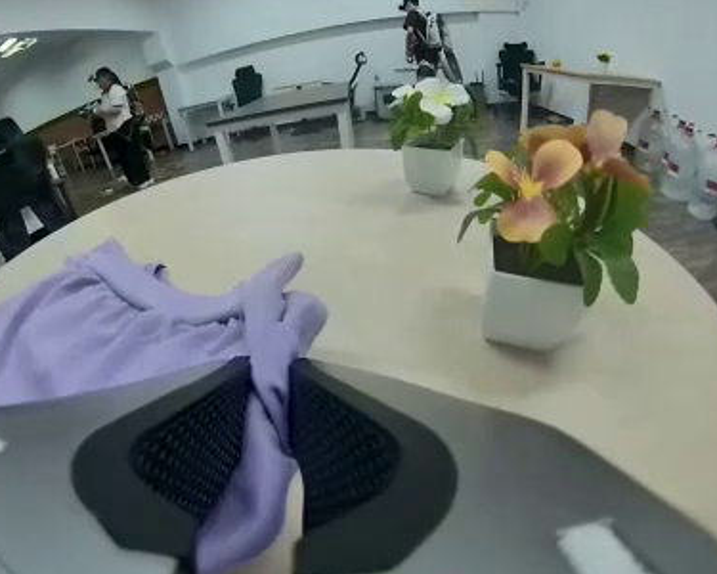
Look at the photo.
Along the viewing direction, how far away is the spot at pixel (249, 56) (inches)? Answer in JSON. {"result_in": 130.2}
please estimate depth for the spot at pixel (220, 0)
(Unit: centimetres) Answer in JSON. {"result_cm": 259.5}
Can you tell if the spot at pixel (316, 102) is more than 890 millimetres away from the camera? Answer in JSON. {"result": true}
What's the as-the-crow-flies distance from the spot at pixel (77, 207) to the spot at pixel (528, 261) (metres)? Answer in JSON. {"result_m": 4.328}
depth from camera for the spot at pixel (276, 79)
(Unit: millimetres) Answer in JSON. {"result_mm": 3602}
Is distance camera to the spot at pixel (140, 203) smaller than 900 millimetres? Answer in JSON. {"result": true}
